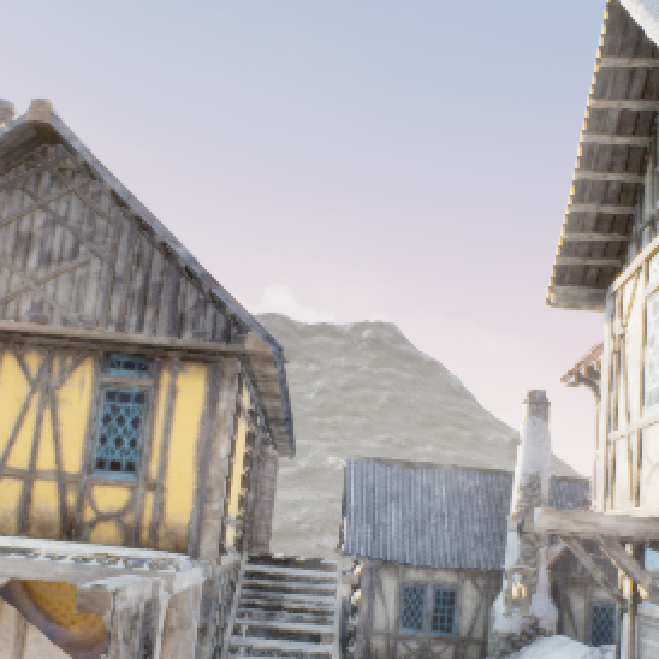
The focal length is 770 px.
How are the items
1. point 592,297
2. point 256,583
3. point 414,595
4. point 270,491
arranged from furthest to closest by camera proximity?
1. point 414,595
2. point 270,491
3. point 256,583
4. point 592,297

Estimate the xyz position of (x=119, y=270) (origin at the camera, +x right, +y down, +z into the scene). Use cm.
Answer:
(-297, -75, 1102)

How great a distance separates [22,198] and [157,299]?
2.44 meters

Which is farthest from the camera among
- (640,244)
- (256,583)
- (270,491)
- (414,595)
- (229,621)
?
(414,595)

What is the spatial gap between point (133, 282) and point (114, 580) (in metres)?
5.66

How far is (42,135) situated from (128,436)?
4385mm

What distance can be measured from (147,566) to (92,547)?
165 centimetres

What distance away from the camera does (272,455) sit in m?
16.3

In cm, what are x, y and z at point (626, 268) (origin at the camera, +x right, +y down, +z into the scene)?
(386, -73, 1021)

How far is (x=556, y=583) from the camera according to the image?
20.4 m

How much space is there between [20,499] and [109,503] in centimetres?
122

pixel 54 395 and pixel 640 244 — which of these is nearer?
pixel 640 244

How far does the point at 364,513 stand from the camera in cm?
2199

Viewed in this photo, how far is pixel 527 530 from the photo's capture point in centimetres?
821

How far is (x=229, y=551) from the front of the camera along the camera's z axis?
458 inches

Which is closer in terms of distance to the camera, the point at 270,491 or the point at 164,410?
the point at 164,410

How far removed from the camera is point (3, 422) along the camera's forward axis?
10644 millimetres

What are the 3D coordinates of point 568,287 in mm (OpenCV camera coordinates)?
(3228, -500, 10562)

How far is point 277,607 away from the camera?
1319 cm

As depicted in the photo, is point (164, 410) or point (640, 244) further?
point (164, 410)

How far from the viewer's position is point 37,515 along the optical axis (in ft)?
33.8

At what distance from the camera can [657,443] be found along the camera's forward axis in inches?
301

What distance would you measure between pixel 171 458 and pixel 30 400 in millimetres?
2144
